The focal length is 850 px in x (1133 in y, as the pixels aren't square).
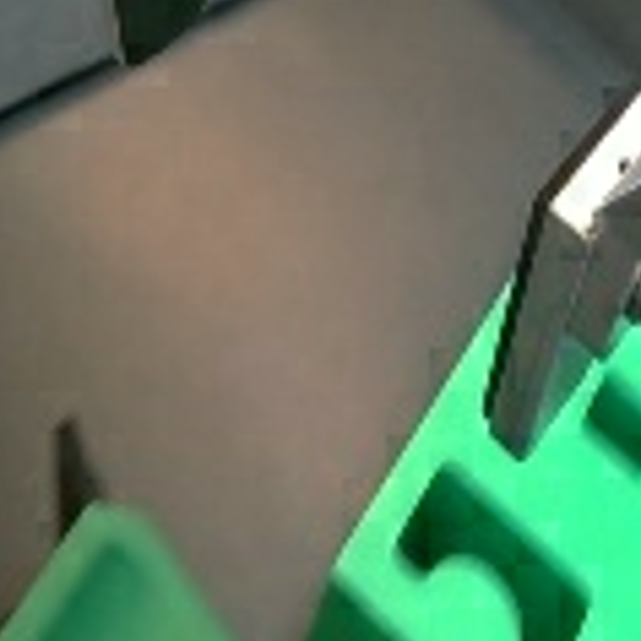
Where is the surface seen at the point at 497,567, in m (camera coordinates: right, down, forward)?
(0.065, 0.069, 0.316)

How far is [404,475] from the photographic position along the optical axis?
300mm

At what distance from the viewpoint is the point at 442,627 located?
27.4cm

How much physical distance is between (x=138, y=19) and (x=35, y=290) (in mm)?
230

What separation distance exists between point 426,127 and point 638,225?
0.379 m

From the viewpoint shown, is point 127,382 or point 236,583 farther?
point 127,382

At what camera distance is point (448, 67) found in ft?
1.666

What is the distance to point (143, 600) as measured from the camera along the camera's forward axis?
0.225 metres

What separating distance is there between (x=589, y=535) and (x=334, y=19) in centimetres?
29.1

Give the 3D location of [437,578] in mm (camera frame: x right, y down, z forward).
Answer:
(39, 65, 283)

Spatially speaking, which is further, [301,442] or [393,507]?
[301,442]

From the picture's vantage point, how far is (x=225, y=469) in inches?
13.48

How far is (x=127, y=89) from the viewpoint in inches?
17.21

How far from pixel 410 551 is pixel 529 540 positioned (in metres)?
0.048

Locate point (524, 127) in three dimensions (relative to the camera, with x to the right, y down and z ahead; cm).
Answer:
(11.7, -8.3, 49.5)

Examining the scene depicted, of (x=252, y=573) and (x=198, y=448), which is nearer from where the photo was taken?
(x=252, y=573)

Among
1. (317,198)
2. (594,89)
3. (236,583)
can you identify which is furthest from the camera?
(594,89)

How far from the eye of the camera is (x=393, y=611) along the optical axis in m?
0.273

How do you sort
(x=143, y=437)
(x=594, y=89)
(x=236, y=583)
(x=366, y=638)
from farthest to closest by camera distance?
(x=594, y=89) > (x=143, y=437) > (x=236, y=583) > (x=366, y=638)

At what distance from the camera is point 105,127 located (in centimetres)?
42.0

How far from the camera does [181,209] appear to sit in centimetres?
40.5

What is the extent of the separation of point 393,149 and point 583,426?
0.581ft

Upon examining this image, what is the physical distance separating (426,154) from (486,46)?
9.6 cm
